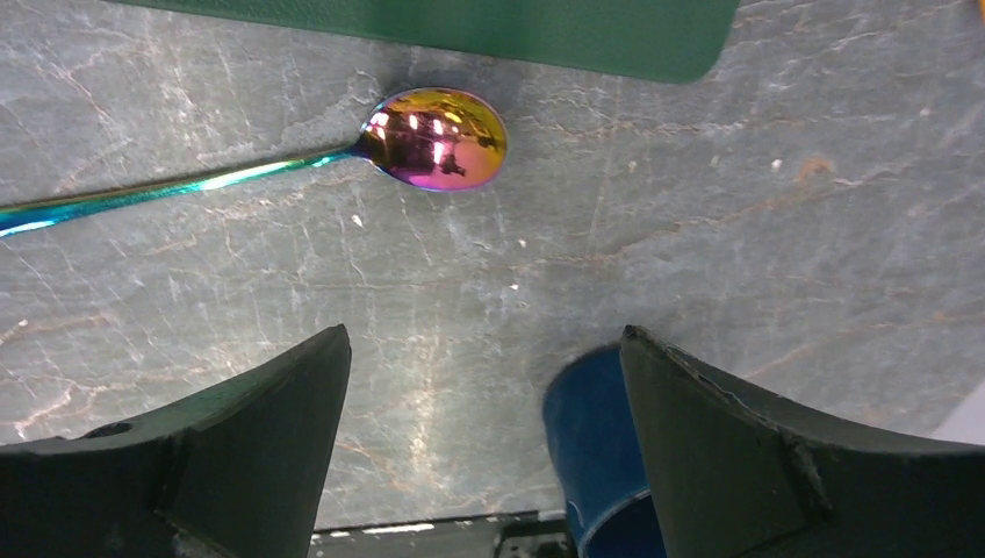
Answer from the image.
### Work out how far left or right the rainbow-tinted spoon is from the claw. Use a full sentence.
For the fingers to line up with the rainbow-tinted spoon, the hand should shift 1.8 cm left.

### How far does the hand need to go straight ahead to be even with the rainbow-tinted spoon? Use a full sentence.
For the fingertips to be even with the rainbow-tinted spoon, the arm must advance 6.3 cm.

